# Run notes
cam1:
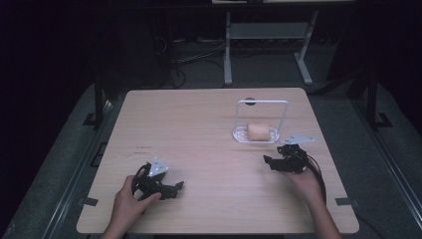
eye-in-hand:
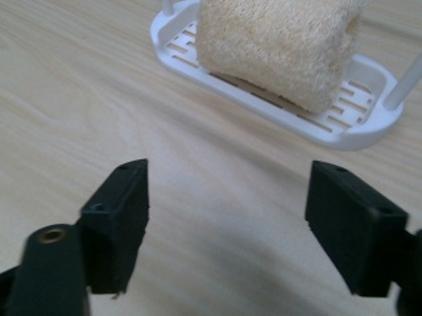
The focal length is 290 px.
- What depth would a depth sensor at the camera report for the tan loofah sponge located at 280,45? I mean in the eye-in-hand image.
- 5.3in.
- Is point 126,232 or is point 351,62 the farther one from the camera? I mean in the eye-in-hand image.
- Point 351,62.
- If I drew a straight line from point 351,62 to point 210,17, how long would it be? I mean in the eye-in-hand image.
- 3.8in.
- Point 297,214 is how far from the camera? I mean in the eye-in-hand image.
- 5.7in.
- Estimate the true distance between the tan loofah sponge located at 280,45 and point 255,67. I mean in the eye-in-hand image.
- 0.7in.
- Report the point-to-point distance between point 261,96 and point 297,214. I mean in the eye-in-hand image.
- 3.0in.
